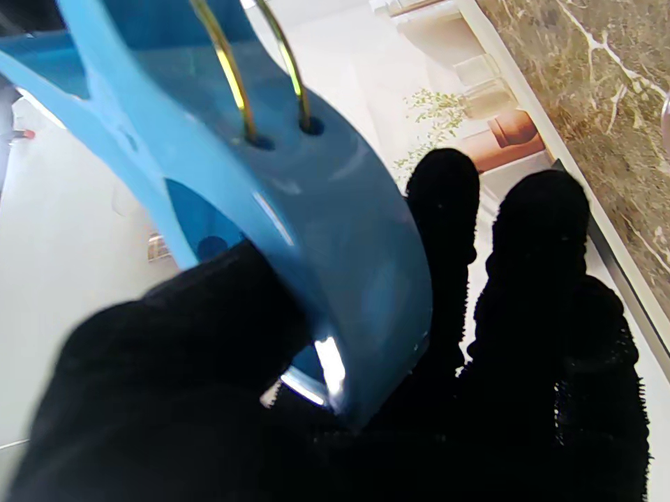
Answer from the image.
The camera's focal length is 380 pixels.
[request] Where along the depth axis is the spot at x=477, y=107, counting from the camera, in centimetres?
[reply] 71.1 cm
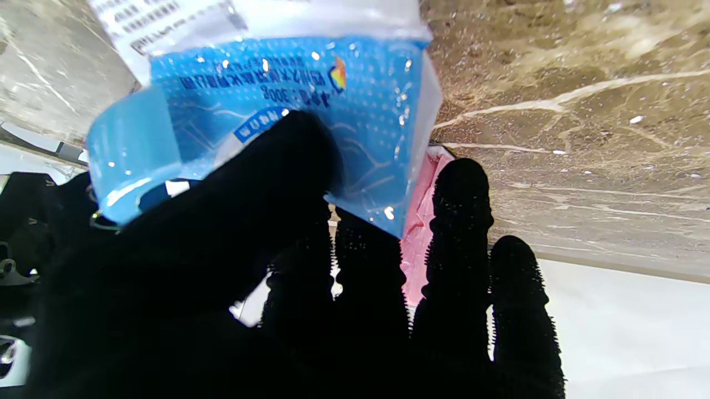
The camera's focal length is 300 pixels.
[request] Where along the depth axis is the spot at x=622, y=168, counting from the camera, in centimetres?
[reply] 17.0 cm
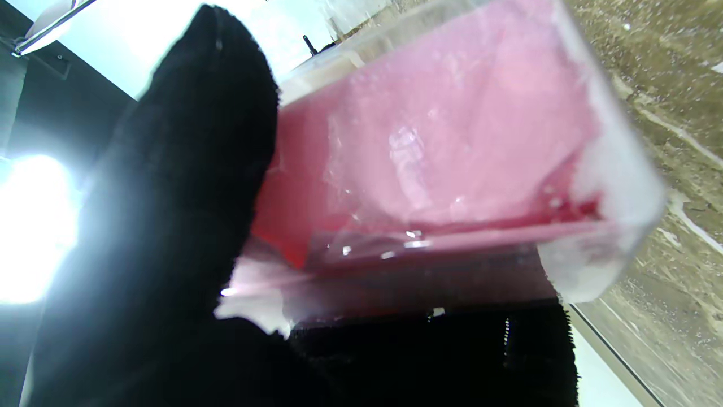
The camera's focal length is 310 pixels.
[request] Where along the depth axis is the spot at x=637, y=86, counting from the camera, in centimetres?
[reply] 13.8 cm
